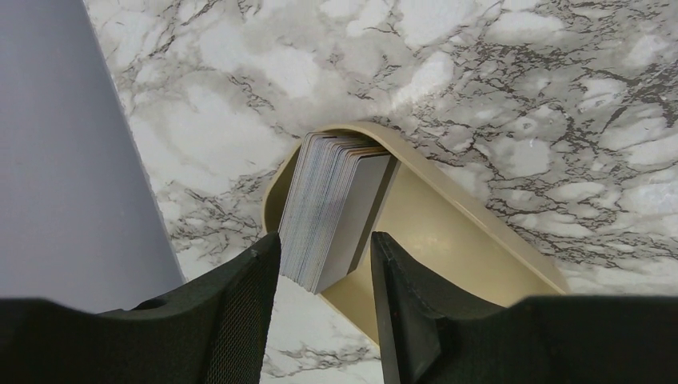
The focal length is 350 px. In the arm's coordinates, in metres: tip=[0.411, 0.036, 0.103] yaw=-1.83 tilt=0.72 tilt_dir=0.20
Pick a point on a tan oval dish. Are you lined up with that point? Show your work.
Tan oval dish: at (434, 218)
Where the gripper would land if lowered vertically: (358, 210)
Error right in the image ≈ 0.038 m
Error up in the image ≈ -0.013 m
Image right, in the arm's axes = (cos(yaw), sin(yaw)) = (cos(-1.83), sin(-1.83)) = (-0.256, -0.967)
Image up, in the arm's axes = (-sin(yaw), cos(yaw)) = (0.967, -0.256)
Move = error right * image right + error up * image up = 0.038 * (-0.256, -0.967) + (-0.013) * (0.967, -0.256) = (-0.022, -0.033) m
Goal = tip + move = (0.411, 0.036) + (-0.022, -0.033) = (0.389, 0.003) m
Distance to move = sqrt((-0.022)^2 + (-0.033)^2) = 0.040 m
Lined up (within 0.02 m)? 0.040 >= 0.02, so no
